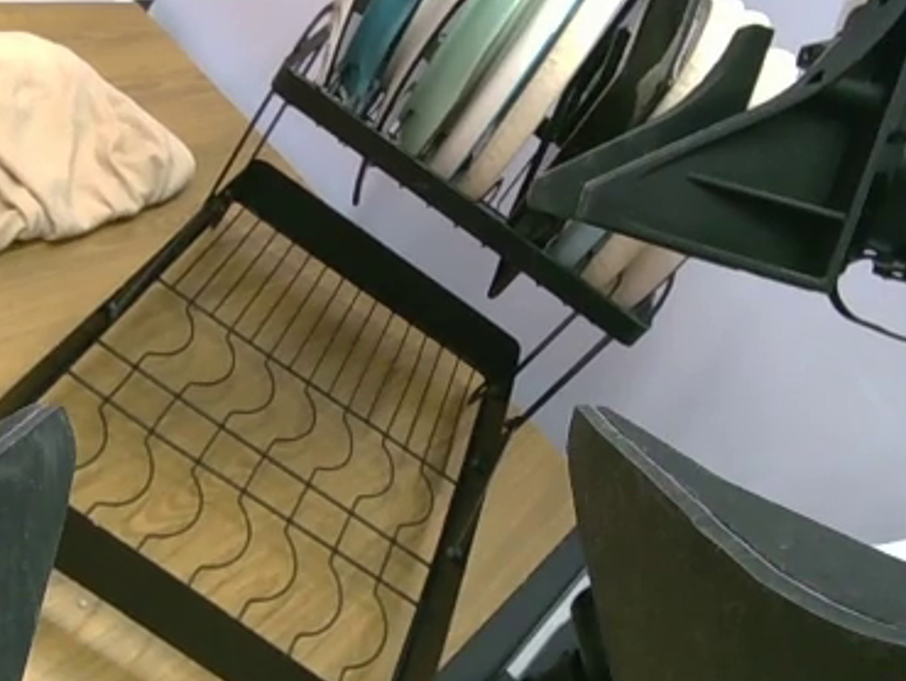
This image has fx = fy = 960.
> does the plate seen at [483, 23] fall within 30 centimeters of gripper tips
nope
